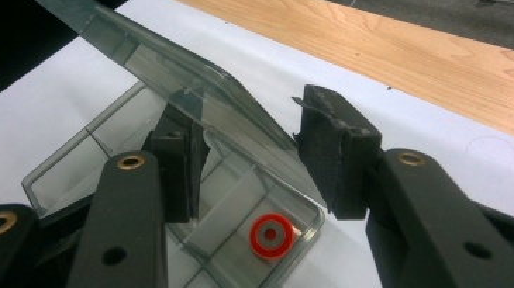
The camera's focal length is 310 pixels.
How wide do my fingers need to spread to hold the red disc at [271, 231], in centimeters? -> 2.8
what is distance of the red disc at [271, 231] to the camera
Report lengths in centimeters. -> 20.2
